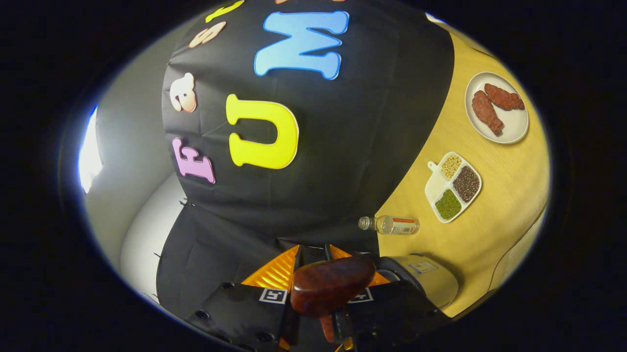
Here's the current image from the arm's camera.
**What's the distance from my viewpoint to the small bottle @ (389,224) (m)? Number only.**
0.379

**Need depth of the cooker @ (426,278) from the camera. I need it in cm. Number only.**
15.7

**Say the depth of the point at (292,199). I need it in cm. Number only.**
69.9

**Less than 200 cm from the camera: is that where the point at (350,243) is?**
Yes.

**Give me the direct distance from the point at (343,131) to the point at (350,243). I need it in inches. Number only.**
23.9

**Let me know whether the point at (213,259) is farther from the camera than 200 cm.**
No.

